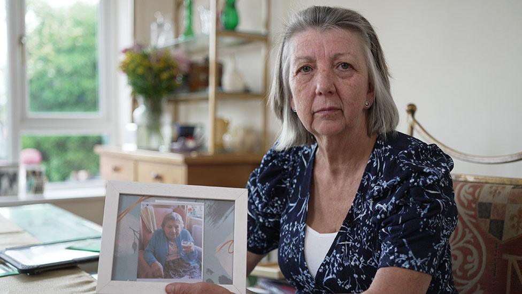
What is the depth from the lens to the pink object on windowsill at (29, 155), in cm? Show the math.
Edge pixels: (20, 156), (42, 156)
Real size across the view ≈ 15.8 cm
Size in the image = 42 − 20 = 22 px
Focal length ≈ 500 px
Distance = focal length × real size / size in the image = 500 × 15.8 / 22 = 359.1 cm
